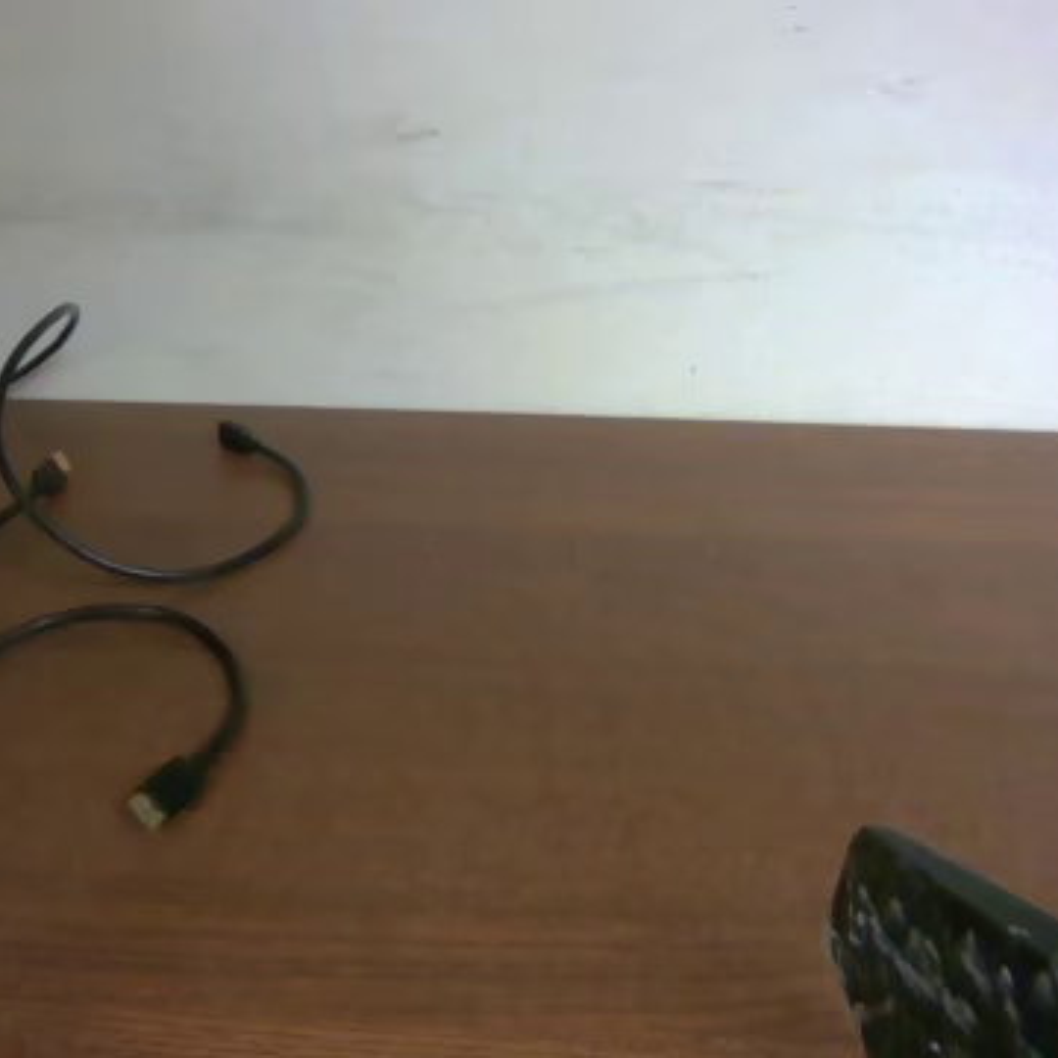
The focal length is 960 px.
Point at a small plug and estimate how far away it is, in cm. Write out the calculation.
Position in the image: (166, 797)
Endpoints: (140, 822), (196, 766)
Apparent size = sqrt((196 - 140)^2 + (822 - 766)^2) = 79 px
True size ≈ 2.6 cm
Distance = focal length * true size / apparent size = 960 * 2.6 / 79 = 31.6 cm
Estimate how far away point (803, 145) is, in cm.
53.5
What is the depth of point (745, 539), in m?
0.489
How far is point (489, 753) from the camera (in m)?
0.353
